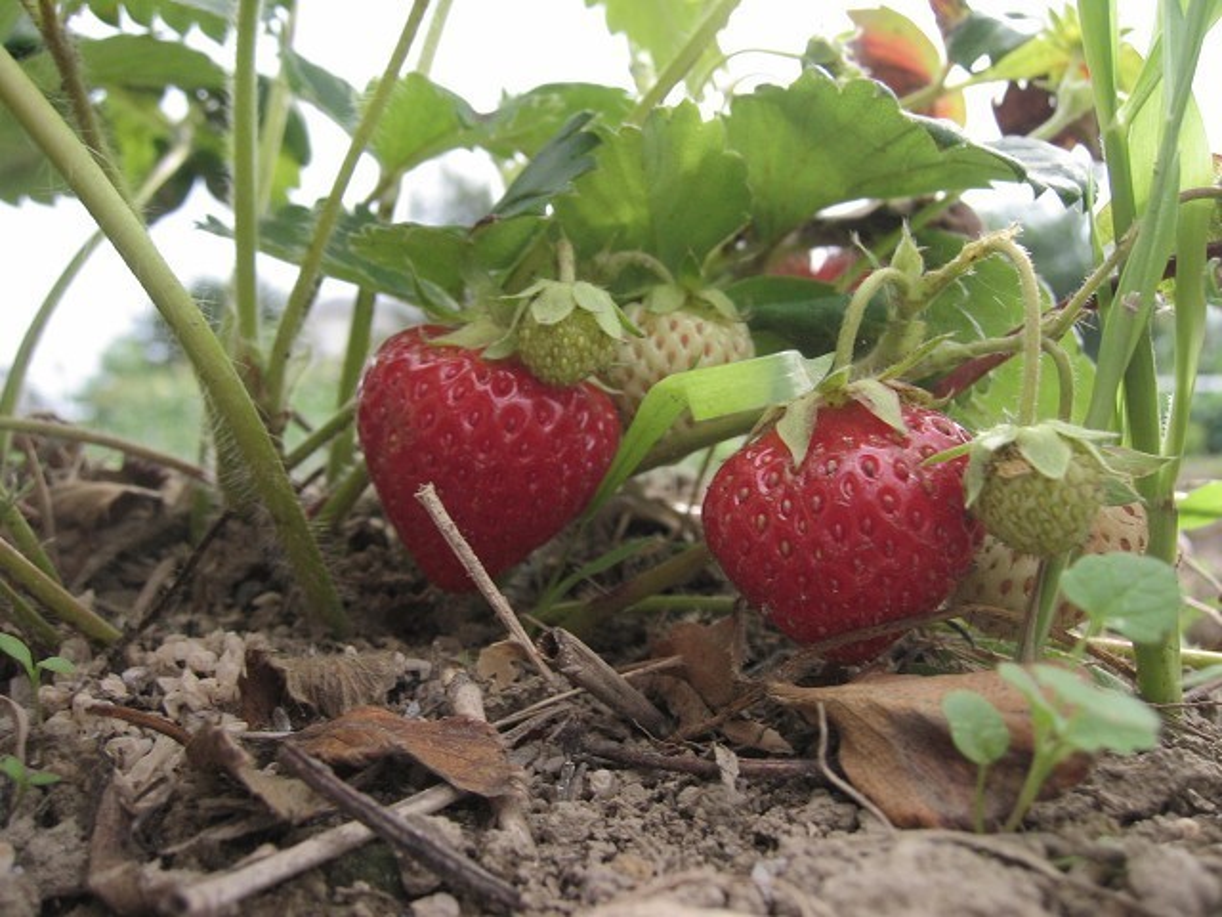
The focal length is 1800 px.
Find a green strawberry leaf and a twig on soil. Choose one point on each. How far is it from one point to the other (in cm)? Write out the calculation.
Green strawberry leaf: at (844, 149), depth ≈ 26.7 cm
Twig on soil: at (695, 763), depth ≈ 21.9 cm
Gap across the image ≈ 8.6 cm
Depth gap = 26.7 − 21.9 = 4.8 cm
Total distance = √(gap across the image² + depth gap²) = √(8.6² + 4.8²) = 9.8 cm
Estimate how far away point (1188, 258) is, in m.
0.229
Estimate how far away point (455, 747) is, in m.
0.212
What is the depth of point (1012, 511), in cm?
20.8
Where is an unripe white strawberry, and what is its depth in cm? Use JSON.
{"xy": [1018, 574], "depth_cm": 24.2}
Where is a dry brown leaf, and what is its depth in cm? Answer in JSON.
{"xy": [923, 744], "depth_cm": 20.3}
